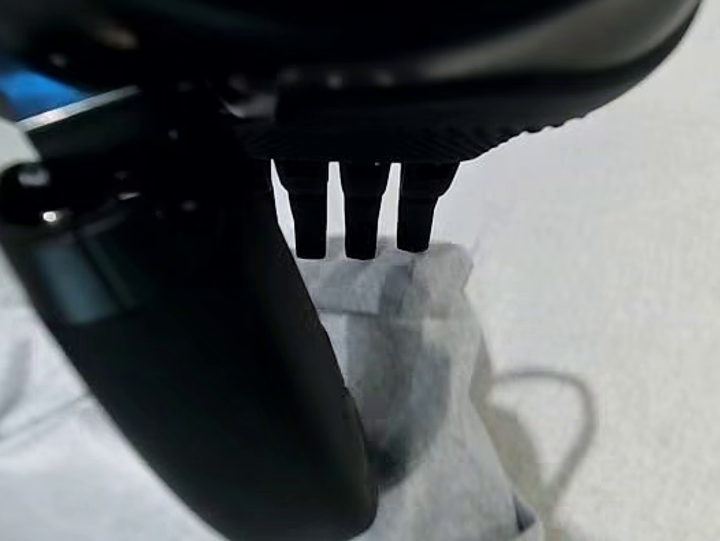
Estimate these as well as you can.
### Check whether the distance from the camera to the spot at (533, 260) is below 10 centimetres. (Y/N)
N

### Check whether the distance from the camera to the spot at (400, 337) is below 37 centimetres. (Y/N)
Y

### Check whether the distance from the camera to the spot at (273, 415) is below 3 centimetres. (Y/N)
N

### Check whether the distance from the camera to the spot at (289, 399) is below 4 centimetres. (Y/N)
N

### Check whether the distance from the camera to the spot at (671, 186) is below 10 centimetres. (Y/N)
N

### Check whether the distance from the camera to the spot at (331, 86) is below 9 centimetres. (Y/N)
Y

